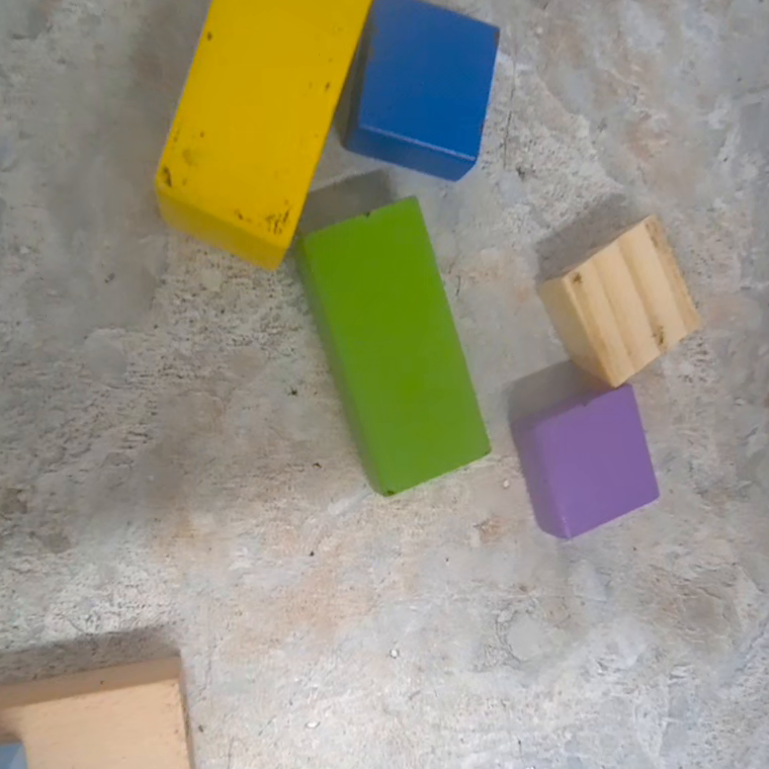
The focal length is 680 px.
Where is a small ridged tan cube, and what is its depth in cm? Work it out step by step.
Pixel: (616, 303)
Edges: (565, 344), (679, 271)
Apparent size = √((679 - 565)² + (344 - 271)²) = 135 px
Physical size ≈ 3.3 cm
Distance from the camera = focal length · physical size / apparent size = 680 · 3.3 / 135 = 16.6 cm
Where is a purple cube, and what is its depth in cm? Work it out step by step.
Pixel: (586, 459)
Edges: (570, 402), (605, 524)
Apparent size = √((605 - 570)² + (524 - 402)²) = 127 px
Physical size ≈ 3.2 cm
Distance from the camera = focal length · physical size / apparent size = 680 · 3.2 / 127 = 17.1 cm
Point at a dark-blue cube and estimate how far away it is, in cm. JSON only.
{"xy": [424, 85], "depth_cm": 15.3}
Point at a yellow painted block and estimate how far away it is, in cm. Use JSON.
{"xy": [265, 75], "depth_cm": 13.4}
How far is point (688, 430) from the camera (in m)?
0.20
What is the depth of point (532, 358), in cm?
18.3
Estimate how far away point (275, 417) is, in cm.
17.1
